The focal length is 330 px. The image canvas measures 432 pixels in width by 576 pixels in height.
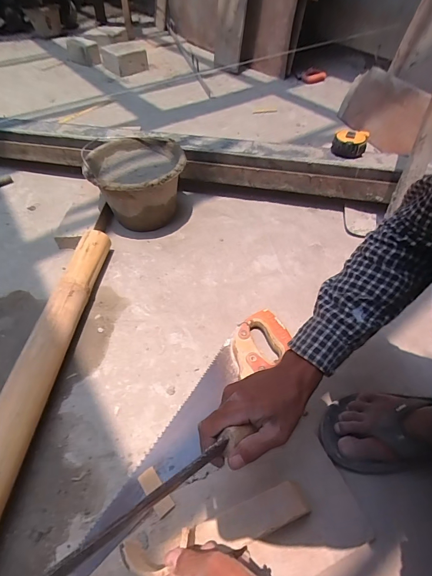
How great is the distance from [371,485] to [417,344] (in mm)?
274

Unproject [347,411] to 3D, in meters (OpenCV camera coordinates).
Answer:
(0.207, 0.194, 0.516)

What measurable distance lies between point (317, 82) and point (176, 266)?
4.534 feet

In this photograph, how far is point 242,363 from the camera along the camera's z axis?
1.899 feet

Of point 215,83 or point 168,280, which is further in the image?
point 215,83

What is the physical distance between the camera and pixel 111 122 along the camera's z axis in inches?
52.09

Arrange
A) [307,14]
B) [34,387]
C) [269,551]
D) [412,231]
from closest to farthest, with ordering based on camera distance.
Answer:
[412,231], [269,551], [34,387], [307,14]

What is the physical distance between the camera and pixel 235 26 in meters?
1.73

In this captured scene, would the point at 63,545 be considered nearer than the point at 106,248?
Yes

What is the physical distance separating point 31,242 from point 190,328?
0.50 metres

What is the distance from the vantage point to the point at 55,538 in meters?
0.44

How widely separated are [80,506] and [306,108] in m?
1.54

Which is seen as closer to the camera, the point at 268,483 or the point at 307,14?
the point at 268,483

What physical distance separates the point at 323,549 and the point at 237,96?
5.529 feet

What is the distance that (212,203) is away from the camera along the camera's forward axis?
932 mm

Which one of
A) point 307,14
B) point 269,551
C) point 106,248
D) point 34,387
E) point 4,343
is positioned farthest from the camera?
point 307,14

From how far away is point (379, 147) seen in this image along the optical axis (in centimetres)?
112.3

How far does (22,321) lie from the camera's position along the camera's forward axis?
0.67 m

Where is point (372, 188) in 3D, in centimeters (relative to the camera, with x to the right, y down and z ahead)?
(39.0, -24.9, 82.0)

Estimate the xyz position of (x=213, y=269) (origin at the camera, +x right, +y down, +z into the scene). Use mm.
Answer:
(-6, -43, 767)

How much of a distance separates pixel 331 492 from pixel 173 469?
0.744 feet

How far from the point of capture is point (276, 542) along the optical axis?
16.60 inches

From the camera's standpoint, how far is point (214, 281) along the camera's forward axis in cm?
73.7
